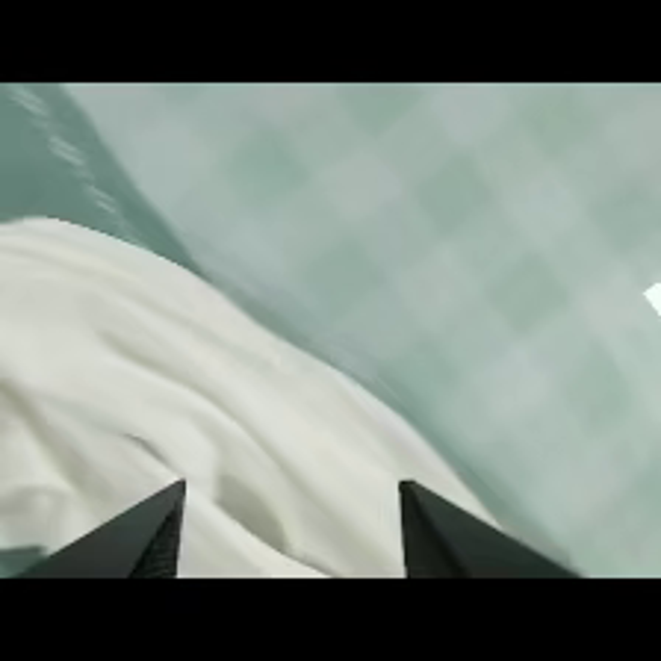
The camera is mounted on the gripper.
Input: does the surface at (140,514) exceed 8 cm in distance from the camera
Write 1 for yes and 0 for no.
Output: 1
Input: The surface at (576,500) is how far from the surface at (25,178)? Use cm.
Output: Around 35 cm, point to point.
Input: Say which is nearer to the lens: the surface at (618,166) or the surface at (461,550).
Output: The surface at (461,550) is in front.
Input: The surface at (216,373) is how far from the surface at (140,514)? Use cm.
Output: Close to 19 cm.
